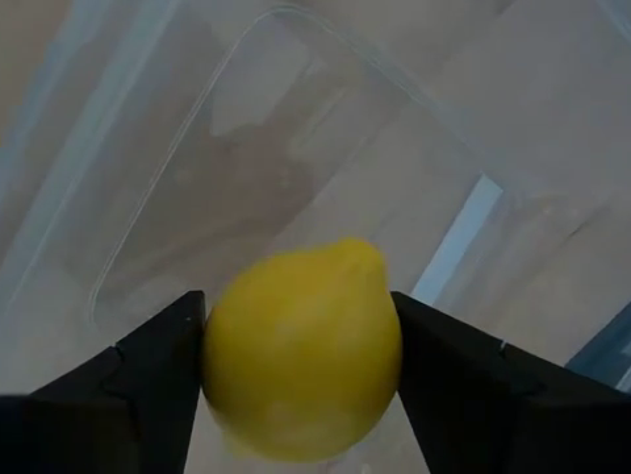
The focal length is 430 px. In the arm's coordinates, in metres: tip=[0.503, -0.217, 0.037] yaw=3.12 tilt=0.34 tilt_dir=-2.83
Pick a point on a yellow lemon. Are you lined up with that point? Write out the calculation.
Yellow lemon: pixel (304, 349)
Going straight down, the gripper lands at: (296, 315)
Offset right in the image: about -0.009 m
Offset up in the image: about 0.004 m
Image right, in the arm's axes = (cos(yaw), sin(yaw)) = (cos(3.12), sin(3.12)) = (-1.000, 0.022)
Image up, in the arm's axes = (-sin(yaw), cos(yaw)) = (-0.022, -1.000)
Move = offset right * image right + offset up * image up = -0.009 * (-1.000, 0.022) + 0.004 * (-0.022, -1.000) = (0.009, -0.004) m
Target = tip + move = (0.503, -0.217) + (0.009, -0.004) = (0.512, -0.221) m
Length of the move = sqrt(0.009^2 + (-0.004)^2) = 0.010 m
Lined up (within 0.02 m)? 0.010 < 0.02, so yes
